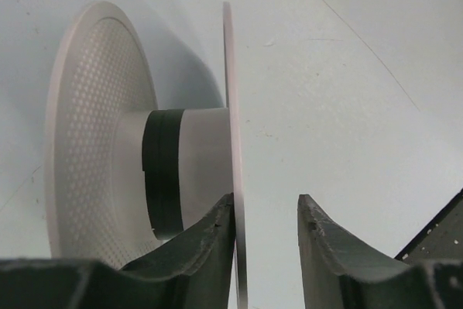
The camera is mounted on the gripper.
In this image, the white spool near (95, 126) sits on the gripper's left.
By my estimate, the white spool near (95, 126) is 6 in from the camera.
